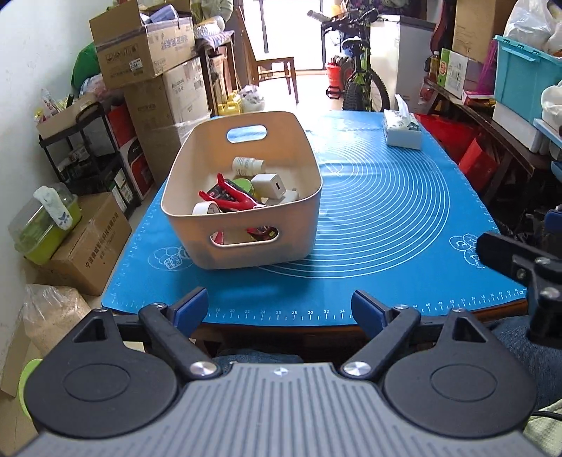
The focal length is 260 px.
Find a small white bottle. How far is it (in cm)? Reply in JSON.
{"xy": [250, 167], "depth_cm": 48.8}
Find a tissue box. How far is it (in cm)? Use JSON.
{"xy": [403, 134], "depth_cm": 54.3}
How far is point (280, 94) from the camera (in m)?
2.23
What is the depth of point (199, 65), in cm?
114.1
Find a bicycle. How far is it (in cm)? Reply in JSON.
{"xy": [358, 91], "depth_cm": 88.3}
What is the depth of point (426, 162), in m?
0.52
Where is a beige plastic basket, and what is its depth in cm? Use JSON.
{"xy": [207, 153], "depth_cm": 49.7}
